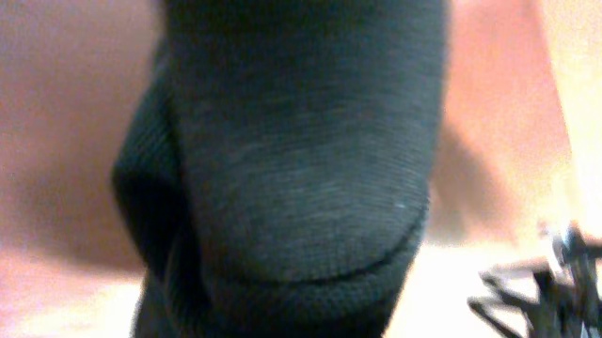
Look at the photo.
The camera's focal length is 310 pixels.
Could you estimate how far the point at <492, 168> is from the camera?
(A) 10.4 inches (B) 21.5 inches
(B) 21.5 inches
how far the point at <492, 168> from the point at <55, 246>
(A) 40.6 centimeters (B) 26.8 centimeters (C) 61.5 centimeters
(C) 61.5 centimeters
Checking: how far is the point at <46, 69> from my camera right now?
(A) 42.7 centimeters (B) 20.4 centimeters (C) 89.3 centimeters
(B) 20.4 centimeters
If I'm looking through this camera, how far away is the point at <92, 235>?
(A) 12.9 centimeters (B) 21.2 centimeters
(B) 21.2 centimeters
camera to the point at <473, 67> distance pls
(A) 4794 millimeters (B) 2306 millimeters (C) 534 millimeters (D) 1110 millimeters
(C) 534 millimeters
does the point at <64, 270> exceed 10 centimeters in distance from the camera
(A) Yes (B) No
(A) Yes
